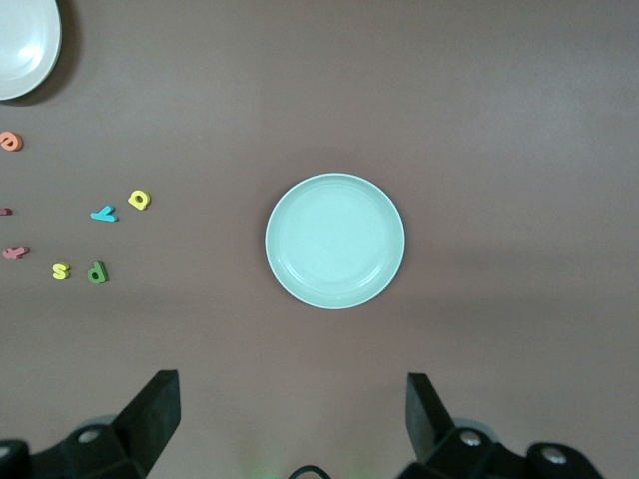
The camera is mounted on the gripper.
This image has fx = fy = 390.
What's the minimum gripper opening that fits around the green plate? In centimeters, please. 19.9
distance camera the green plate
In centimeters, please. 57.0
